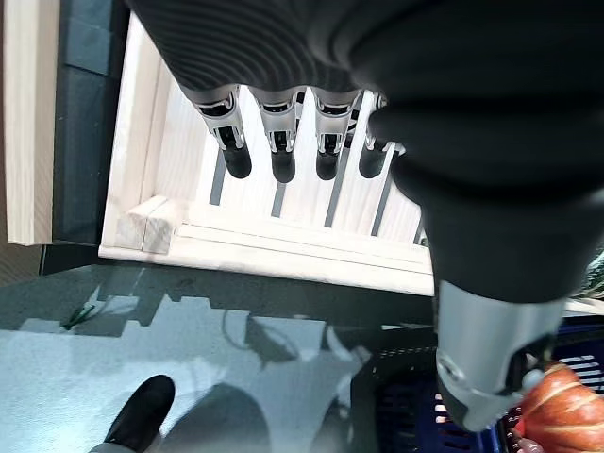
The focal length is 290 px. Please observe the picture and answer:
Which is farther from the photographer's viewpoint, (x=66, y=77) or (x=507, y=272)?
(x=66, y=77)

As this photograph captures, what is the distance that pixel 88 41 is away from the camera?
0.20 metres

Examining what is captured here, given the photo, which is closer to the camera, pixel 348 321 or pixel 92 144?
pixel 92 144

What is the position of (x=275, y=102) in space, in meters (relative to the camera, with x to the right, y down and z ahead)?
(-0.015, -0.064, 0.132)

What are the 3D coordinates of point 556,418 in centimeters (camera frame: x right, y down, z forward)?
(45.6, 32.0, 53.8)

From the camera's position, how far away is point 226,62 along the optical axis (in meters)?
0.08

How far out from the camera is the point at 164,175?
1.036ft

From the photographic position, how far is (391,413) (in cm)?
63.5

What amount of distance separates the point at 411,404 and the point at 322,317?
27.9 centimetres

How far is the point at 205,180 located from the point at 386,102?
304 millimetres

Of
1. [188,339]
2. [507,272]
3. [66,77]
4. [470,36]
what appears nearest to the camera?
[470,36]

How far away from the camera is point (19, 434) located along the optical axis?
0.50 m

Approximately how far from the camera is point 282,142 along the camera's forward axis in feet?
0.52

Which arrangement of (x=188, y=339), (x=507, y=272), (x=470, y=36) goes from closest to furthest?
1. (x=470, y=36)
2. (x=507, y=272)
3. (x=188, y=339)

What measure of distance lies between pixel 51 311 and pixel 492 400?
73.3 centimetres

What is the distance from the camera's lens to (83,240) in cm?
24.9

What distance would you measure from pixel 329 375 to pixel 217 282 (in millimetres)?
353

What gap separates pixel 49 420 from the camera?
518mm

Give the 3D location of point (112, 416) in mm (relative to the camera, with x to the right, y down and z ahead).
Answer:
(-363, 320, 548)

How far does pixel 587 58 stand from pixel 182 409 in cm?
71.9

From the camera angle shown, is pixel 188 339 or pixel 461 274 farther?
pixel 188 339

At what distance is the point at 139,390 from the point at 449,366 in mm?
623

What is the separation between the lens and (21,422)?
50.2 centimetres
